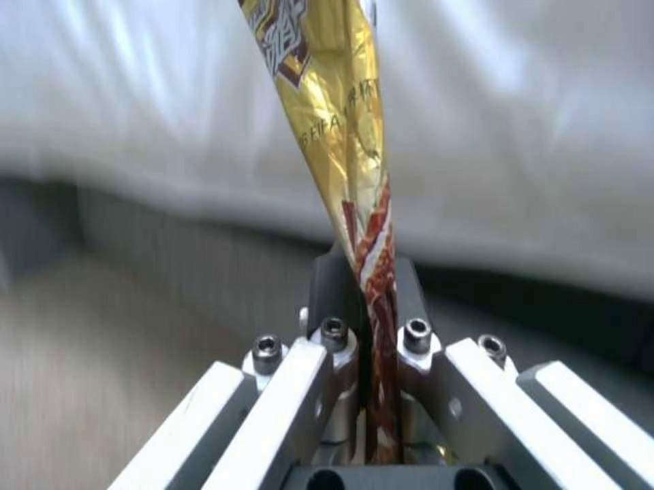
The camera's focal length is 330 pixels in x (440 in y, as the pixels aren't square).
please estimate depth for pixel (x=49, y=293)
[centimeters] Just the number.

43.1

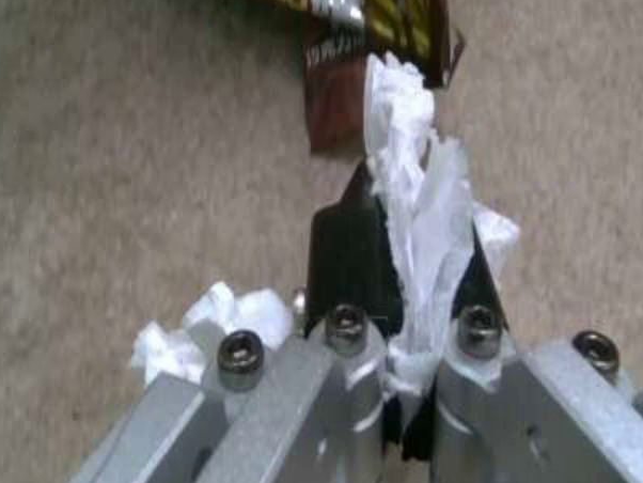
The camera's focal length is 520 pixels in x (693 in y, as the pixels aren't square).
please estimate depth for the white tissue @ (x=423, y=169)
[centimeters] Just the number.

12.7

